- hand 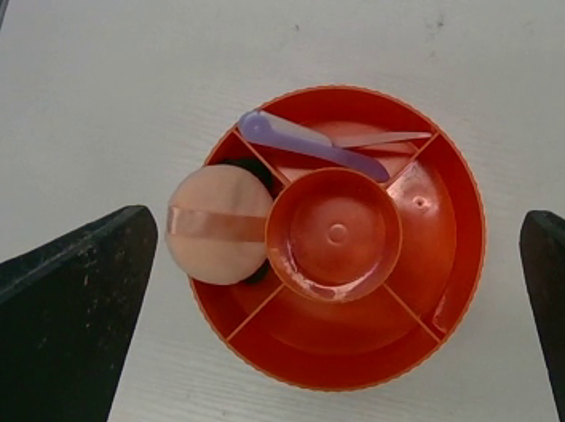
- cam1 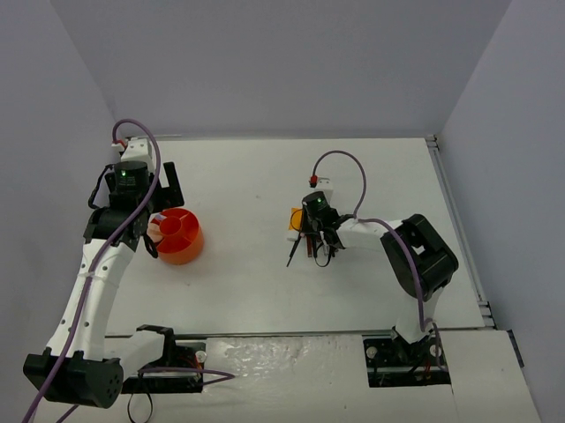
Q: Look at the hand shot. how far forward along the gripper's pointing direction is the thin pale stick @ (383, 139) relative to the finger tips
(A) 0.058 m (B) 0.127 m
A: B
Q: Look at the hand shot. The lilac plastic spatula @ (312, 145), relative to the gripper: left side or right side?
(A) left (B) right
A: A
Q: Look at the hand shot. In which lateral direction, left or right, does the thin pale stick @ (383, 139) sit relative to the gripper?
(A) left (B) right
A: B
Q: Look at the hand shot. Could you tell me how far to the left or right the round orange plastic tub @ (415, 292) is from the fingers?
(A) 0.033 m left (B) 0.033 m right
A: B
